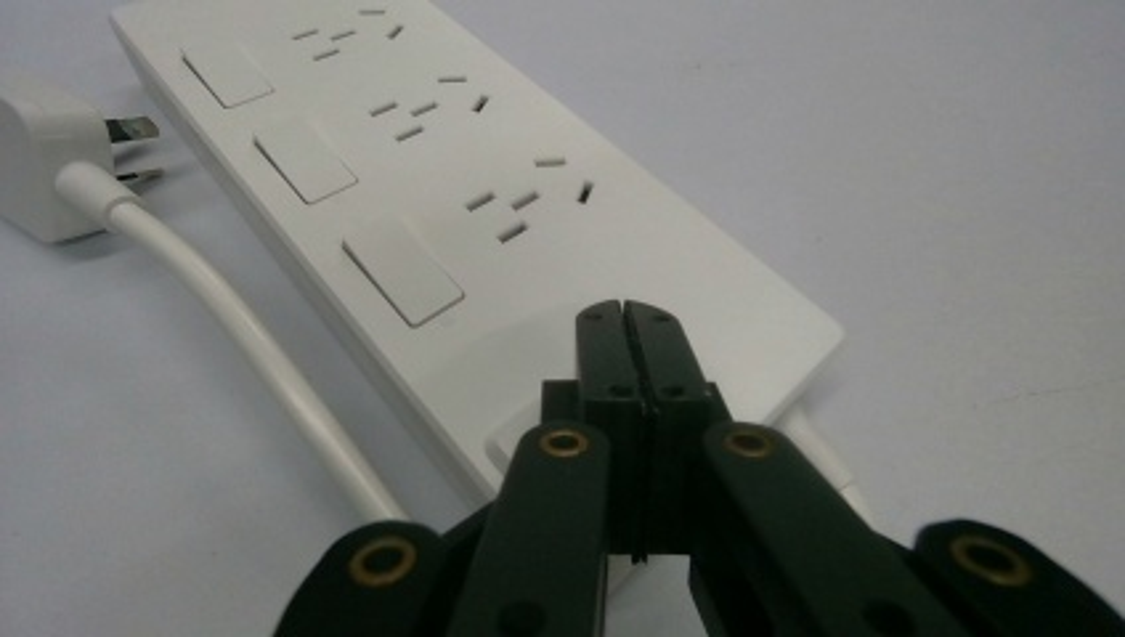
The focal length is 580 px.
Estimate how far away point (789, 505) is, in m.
0.062
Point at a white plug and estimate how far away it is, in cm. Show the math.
Position in the image: (57, 134)
Opposite edges: (78, 99), (78, 234)
Apparent size = 234 − 99 = 135 px
Actual size ≈ 3.3 cm
Depth = focal length × actual size ÷ apparent size = 580 × 3.3 ÷ 135 = 14.2 cm
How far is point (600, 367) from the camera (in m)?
0.085
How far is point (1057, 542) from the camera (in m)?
0.132
